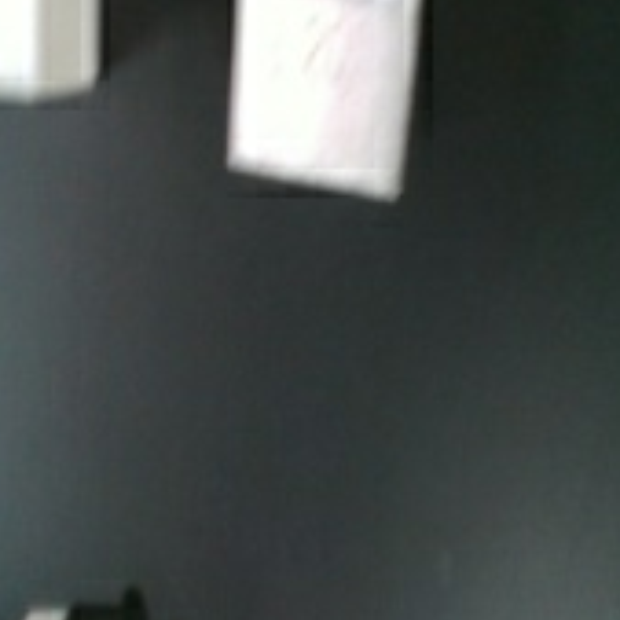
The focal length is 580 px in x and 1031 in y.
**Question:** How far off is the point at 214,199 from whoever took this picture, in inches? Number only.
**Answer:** 5.3

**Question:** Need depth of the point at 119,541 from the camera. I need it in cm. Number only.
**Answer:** 14.5

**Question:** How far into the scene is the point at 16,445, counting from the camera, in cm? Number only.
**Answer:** 14.2

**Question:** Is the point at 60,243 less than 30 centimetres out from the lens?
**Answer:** yes

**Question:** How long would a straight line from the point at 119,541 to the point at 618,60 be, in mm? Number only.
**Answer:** 135

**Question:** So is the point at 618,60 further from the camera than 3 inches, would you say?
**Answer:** yes

